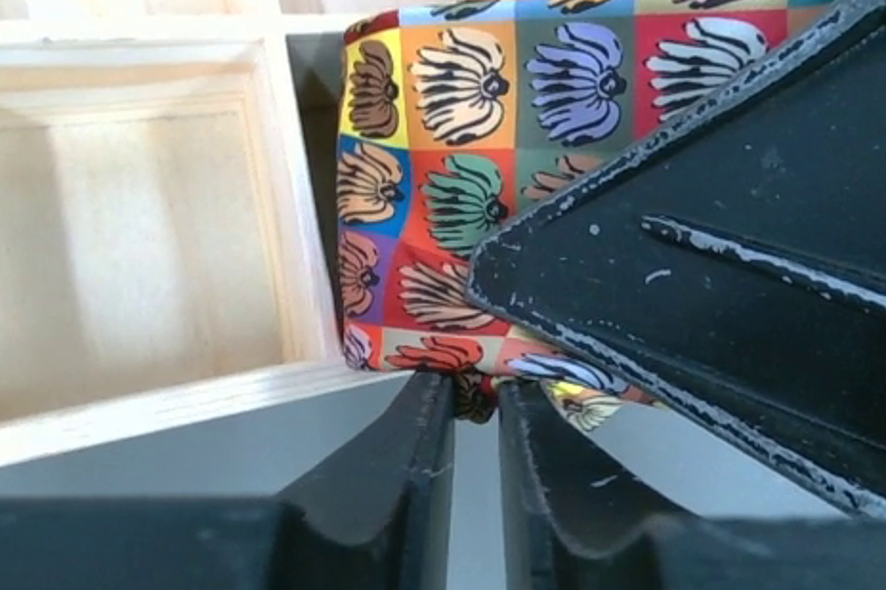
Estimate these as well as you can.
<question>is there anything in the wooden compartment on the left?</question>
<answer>no, the part of it in view looks empty.</answer>
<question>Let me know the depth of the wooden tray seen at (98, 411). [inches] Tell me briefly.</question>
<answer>The camera is 5.4 inches from the wooden tray seen at (98, 411).</answer>
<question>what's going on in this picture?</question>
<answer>black gripper fingers are at a colorful patterned cloth beside a pale wooden tray, with a big scuffed black piece jutting in from the right.</answer>
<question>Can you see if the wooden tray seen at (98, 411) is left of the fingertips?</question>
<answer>yes</answer>
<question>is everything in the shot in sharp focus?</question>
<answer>no, the dark parts along the bottom edge look blurry.</answer>
